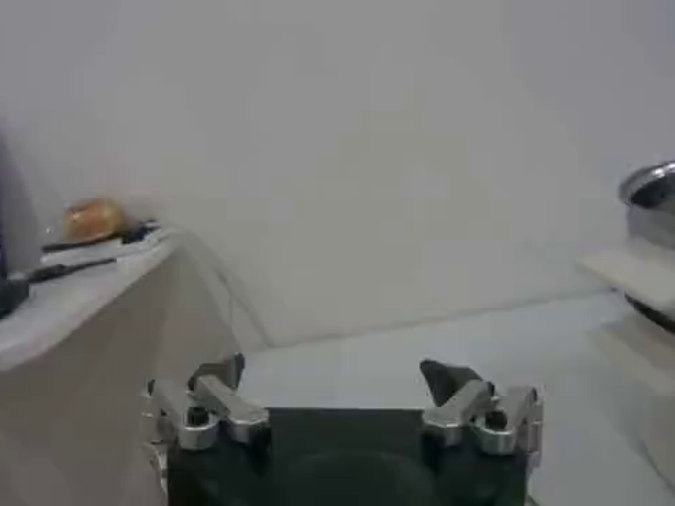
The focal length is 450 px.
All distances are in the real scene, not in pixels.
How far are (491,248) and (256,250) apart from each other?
0.34 meters

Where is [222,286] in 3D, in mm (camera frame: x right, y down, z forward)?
(-182, 53, 704)

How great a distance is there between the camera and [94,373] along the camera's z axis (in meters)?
0.77

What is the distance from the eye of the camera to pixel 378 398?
54.8 centimetres

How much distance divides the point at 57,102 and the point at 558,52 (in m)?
0.69

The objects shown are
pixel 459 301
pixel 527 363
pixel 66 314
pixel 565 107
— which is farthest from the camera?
pixel 459 301

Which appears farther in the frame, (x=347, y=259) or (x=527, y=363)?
(x=347, y=259)

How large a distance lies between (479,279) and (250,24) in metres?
0.47

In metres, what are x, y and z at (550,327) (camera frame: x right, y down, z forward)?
(0.276, 0.097, 0.603)

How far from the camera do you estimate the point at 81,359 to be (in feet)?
2.49

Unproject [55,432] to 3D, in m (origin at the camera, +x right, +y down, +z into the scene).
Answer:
(-0.527, 0.336, 0.813)

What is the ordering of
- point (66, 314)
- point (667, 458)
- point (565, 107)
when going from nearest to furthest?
point (667, 458)
point (66, 314)
point (565, 107)

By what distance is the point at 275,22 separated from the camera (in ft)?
1.93

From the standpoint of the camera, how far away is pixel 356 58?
59.4 cm

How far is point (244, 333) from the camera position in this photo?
28.55 inches

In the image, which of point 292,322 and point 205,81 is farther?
point 292,322

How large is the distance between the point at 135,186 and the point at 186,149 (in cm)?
10.2

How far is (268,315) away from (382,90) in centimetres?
37.3

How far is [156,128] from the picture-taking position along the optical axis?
25.20 inches

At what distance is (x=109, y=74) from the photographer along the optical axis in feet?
2.05

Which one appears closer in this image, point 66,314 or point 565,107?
point 66,314

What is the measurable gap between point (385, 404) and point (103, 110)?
0.56 m

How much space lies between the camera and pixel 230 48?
1.975 ft
